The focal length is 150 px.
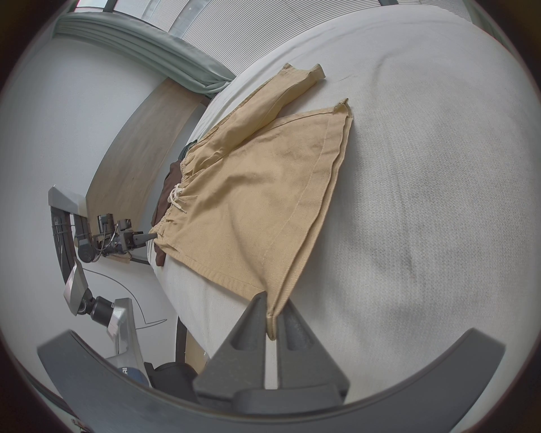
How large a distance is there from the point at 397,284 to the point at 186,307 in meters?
0.33

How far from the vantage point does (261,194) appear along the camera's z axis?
16.7cm

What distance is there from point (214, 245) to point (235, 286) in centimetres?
7.7

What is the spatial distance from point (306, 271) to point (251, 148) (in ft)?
0.66

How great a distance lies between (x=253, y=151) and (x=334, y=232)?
17.5 centimetres

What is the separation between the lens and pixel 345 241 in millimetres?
108

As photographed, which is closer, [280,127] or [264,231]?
[264,231]

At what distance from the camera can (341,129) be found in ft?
0.39

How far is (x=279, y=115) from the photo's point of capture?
227 millimetres

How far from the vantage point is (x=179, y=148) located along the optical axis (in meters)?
0.92

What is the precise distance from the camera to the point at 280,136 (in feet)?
0.61

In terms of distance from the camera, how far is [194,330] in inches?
7.97

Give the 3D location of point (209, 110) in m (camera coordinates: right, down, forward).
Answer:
(-0.440, -0.772, 0.868)

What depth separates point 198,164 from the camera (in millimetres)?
323

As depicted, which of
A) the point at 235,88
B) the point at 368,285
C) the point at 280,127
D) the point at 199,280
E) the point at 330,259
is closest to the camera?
the point at 368,285

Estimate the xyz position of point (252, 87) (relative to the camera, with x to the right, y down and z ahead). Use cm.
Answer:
(-6.3, -46.1, 41.3)

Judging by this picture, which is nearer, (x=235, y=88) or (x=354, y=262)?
(x=354, y=262)

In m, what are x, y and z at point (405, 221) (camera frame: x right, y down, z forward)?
(0.096, 0.003, 0.081)

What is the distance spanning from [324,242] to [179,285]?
33.1 cm

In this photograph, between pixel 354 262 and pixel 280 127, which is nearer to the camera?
pixel 354 262

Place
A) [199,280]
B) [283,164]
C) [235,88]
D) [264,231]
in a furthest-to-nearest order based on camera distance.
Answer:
[235,88]
[199,280]
[283,164]
[264,231]

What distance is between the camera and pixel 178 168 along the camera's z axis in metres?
0.52

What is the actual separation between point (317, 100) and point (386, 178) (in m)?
0.17
